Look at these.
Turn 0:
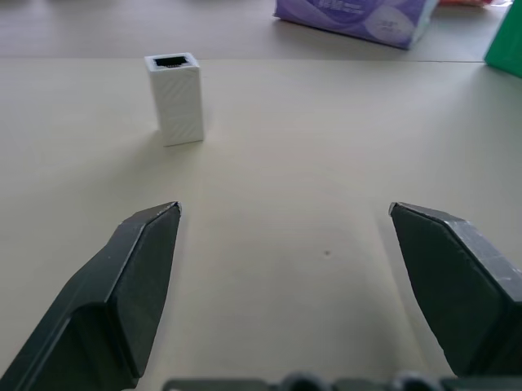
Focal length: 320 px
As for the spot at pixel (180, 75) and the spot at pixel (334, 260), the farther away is the spot at pixel (180, 75).
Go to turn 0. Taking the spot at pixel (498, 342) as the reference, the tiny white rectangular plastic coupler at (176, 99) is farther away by 8 cm.
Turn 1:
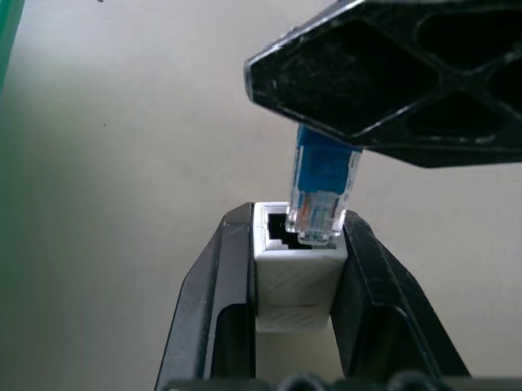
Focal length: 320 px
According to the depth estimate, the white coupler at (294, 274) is 7 cm from the camera.
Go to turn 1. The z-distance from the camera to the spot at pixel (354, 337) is 6 cm.
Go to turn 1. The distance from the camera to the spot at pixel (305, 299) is 8 cm.
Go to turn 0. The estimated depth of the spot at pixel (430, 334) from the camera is 9 cm.
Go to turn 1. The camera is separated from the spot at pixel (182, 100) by 13 cm.
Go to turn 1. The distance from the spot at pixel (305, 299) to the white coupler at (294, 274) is 1 cm.
